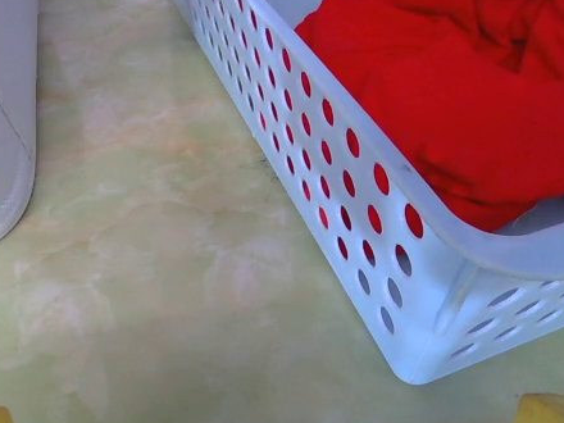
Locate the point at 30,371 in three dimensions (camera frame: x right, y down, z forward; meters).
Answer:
(-0.085, 0.054, 0.161)

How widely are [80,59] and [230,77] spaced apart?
10.8 cm

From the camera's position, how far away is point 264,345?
0.553 feet

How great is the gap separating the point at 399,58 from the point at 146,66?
0.459 feet

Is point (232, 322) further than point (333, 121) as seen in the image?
Yes

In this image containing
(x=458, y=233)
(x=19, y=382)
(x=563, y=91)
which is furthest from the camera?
(x=563, y=91)

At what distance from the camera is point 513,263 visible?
9.3 centimetres

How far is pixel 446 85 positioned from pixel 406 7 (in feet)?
0.22

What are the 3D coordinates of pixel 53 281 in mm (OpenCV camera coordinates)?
(-88, 27, 185)

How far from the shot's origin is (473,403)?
15.7cm

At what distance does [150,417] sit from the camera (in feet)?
0.50

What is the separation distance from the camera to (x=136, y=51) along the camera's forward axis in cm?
29.5

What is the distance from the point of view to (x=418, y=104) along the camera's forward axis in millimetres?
219

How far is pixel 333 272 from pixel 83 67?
0.642 ft

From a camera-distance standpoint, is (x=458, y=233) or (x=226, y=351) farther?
(x=226, y=351)

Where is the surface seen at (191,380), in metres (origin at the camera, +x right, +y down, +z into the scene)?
(-0.030, 0.055, 0.160)

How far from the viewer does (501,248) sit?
95 millimetres

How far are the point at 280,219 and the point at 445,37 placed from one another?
0.426ft

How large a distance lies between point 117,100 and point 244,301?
0.471ft

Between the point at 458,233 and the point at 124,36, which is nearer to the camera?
the point at 458,233

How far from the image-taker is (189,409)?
0.15m

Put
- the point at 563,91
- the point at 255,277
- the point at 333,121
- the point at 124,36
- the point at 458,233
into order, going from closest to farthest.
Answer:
1. the point at 458,233
2. the point at 333,121
3. the point at 255,277
4. the point at 563,91
5. the point at 124,36

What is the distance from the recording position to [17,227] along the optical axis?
0.20 metres
